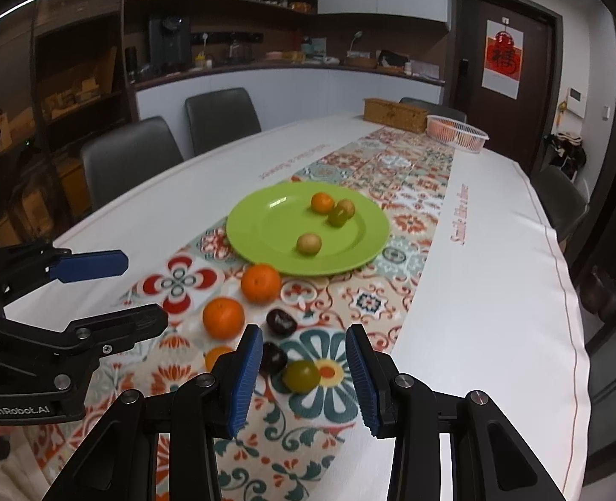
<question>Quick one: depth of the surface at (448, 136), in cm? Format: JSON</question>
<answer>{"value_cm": 80.1}</answer>
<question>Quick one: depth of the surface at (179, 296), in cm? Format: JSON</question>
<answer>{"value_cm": 26.4}</answer>
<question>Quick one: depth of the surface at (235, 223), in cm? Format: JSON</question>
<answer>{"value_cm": 34.0}</answer>
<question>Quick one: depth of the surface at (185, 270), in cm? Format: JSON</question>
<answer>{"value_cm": 29.6}</answer>
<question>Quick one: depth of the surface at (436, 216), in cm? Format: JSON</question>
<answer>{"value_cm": 40.5}</answer>
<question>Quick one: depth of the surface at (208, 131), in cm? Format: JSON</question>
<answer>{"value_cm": 101.2}</answer>
